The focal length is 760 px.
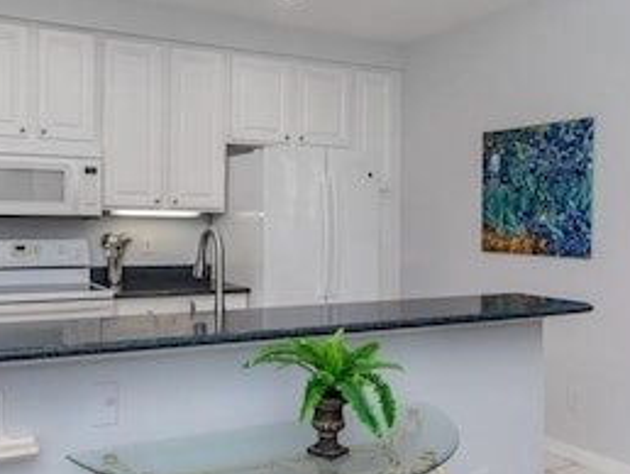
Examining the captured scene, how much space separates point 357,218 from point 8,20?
232 centimetres

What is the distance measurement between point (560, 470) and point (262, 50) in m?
3.16

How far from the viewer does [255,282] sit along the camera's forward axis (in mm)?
4640

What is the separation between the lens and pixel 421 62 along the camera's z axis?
5.39 meters

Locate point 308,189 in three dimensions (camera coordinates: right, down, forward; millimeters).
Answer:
(-27, -286, 4769)

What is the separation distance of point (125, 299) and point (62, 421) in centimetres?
243

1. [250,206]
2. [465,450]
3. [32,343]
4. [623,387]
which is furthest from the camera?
[250,206]

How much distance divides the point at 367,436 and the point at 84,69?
3.15 m

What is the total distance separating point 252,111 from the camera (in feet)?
16.6

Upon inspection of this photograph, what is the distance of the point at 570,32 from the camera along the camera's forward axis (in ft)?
13.6

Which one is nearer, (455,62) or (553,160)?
(553,160)

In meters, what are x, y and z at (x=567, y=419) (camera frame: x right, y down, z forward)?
(1.41, 1.01, 4.10)

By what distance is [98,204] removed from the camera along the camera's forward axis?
4533 mm

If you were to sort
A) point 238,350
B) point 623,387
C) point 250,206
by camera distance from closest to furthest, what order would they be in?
point 238,350, point 623,387, point 250,206

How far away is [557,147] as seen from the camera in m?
4.17

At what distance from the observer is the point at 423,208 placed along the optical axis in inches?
208

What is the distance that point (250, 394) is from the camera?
88.0 inches

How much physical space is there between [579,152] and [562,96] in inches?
14.3

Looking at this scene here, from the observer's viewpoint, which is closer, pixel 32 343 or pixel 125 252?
pixel 32 343

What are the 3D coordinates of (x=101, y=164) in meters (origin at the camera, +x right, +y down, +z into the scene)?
(-1.24, -0.41, 4.56)

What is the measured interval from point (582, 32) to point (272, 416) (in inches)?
114

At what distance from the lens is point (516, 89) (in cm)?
452
